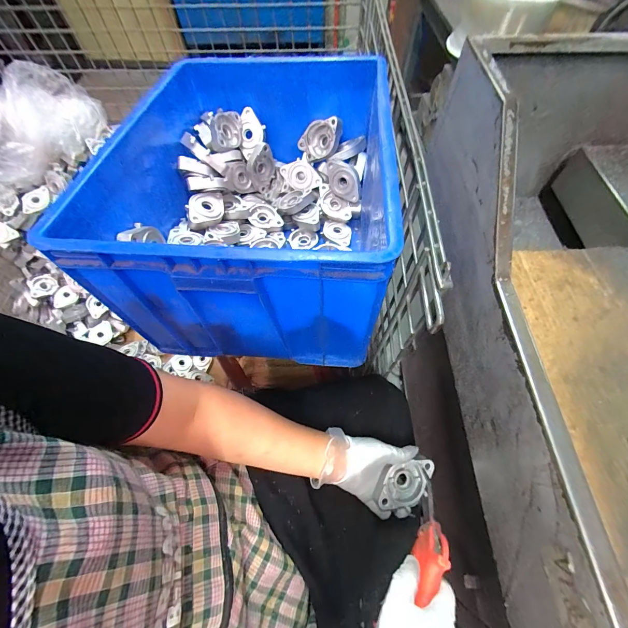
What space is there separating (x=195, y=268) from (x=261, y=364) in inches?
29.12

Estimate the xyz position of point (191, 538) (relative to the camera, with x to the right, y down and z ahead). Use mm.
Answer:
(-132, 242, 320)

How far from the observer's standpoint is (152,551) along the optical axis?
8.89 inches

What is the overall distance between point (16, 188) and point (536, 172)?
1.35 meters

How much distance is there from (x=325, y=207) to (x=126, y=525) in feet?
2.18

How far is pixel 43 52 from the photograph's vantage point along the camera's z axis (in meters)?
0.87

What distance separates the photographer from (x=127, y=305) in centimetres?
43.6

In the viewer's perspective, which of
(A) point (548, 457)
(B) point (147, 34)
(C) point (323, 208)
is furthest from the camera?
(B) point (147, 34)

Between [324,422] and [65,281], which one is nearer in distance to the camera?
[324,422]

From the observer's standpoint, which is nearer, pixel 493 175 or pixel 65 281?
pixel 493 175

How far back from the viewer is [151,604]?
0.700 feet

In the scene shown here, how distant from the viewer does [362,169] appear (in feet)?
2.25

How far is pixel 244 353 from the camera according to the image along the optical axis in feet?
1.78

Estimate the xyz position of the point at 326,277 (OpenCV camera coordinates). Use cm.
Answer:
(1.4, -4.0, 32.4)

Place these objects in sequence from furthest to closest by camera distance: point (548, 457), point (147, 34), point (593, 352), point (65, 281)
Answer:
point (65, 281), point (147, 34), point (593, 352), point (548, 457)

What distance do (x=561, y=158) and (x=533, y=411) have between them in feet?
1.73

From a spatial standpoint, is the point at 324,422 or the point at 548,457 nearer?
the point at 548,457

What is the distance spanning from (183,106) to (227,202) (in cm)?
19.7

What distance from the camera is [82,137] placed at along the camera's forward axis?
0.95 metres

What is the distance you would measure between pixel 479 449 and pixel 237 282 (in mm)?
343

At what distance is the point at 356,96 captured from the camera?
632 mm

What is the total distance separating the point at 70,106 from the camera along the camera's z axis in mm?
904

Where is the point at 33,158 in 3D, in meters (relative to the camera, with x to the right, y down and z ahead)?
(-0.804, -0.445, 0.850)
